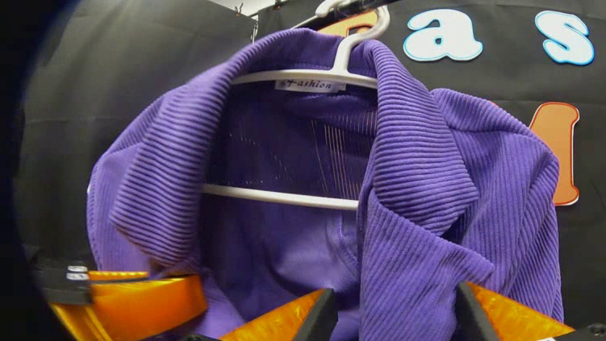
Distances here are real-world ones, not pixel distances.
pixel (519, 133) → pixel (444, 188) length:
7.2 cm.
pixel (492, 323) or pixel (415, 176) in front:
Pixel (492, 323).
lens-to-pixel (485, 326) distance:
7.1 cm.
